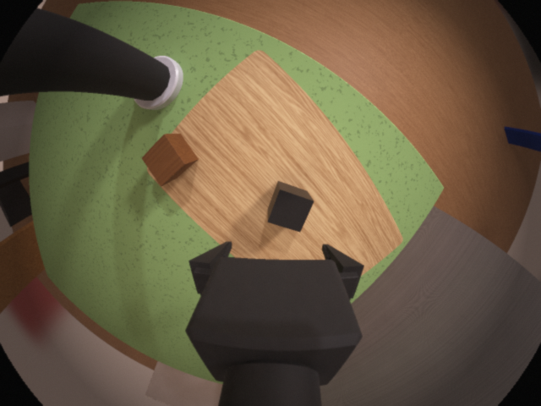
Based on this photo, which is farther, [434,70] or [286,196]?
[434,70]

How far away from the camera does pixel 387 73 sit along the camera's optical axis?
0.756 metres

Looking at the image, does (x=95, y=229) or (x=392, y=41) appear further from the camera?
(x=392, y=41)

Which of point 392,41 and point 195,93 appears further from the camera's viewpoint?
point 392,41

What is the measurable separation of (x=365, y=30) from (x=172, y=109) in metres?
1.177

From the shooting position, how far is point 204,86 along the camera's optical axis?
234 millimetres

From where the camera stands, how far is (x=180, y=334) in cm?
44.1

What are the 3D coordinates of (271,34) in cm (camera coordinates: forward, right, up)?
(70.4, 0.7, 87.0)

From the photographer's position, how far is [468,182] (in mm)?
967

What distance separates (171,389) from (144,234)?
1920mm

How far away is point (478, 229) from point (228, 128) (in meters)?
2.524

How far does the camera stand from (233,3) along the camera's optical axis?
0.618 meters

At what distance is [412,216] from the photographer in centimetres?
30.9

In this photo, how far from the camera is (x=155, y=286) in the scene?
1.203 ft

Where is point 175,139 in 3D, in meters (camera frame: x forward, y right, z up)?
(0.231, -0.133, 0.089)

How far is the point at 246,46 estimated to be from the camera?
0.213m

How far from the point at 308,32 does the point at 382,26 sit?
513mm
